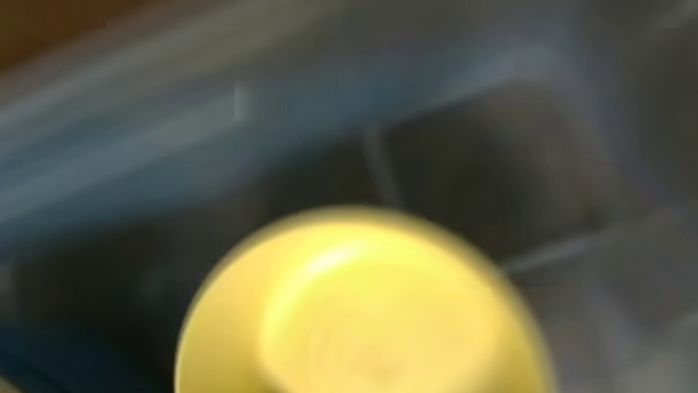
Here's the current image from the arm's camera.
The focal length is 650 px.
How far into the scene is the point at x=520, y=65, counting from the camera?

The point at x=520, y=65 appears at a camera distance of 242 millimeters.

How far into the scene is the point at x=484, y=325, counting from the camera?

The point at x=484, y=325 appears at a camera distance of 235 millimeters.

How far into the scene is the point at x=570, y=67, counting from the camera?

The point at x=570, y=67 appears at a camera distance of 239 millimeters.

How far into the scene is the point at x=321, y=351, counting from the camera?

The point at x=321, y=351 appears at a camera distance of 251 millimeters.

